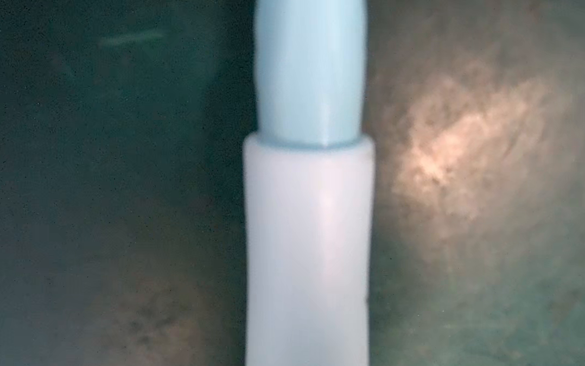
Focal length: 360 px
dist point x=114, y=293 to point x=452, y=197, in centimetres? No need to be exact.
7 centimetres
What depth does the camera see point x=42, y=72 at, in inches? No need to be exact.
2 inches
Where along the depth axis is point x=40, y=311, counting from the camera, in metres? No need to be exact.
0.08 metres
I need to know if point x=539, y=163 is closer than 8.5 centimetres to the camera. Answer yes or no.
yes
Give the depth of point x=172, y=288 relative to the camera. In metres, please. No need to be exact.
0.07 metres
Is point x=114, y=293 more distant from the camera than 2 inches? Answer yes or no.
yes
